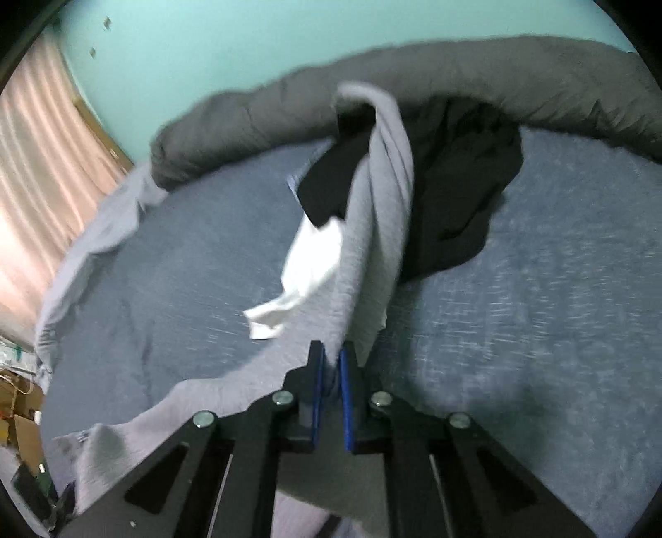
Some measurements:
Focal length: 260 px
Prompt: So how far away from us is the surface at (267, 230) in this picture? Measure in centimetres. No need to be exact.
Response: 38cm

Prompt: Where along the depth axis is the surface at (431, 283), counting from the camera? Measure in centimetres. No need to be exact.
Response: 23cm

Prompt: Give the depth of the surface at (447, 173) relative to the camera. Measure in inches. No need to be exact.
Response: 10in

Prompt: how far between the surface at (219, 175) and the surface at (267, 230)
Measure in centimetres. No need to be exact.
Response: 44cm

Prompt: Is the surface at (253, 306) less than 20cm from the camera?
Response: no

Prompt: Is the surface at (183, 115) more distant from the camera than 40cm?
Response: yes

